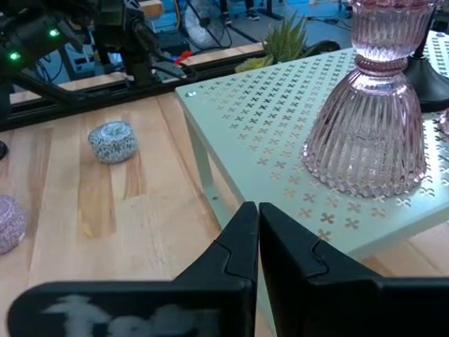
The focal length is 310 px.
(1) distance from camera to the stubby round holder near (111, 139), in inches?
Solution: About 16.3 in.
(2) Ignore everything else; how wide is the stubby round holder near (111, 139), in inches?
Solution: About 2.3 in.
